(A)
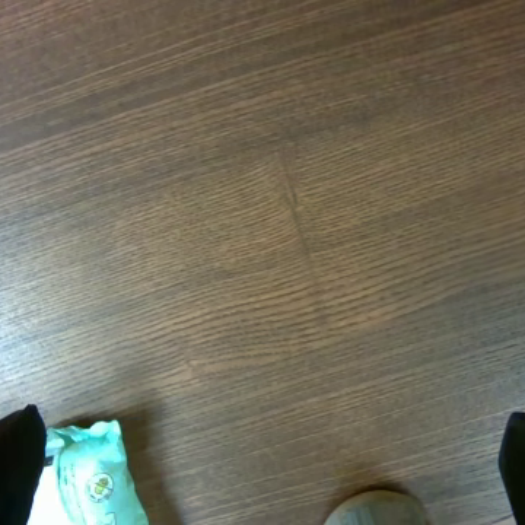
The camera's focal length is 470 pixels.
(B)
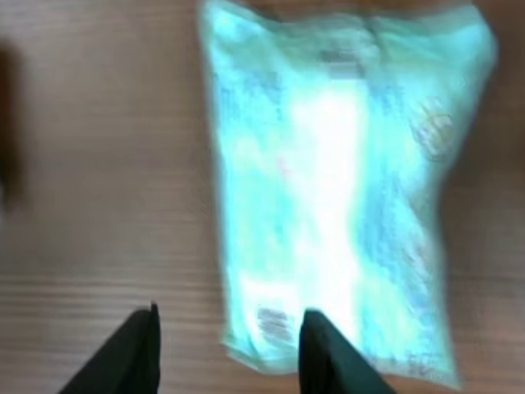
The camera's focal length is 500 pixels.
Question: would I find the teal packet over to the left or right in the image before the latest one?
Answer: left

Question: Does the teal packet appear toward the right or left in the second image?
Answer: right

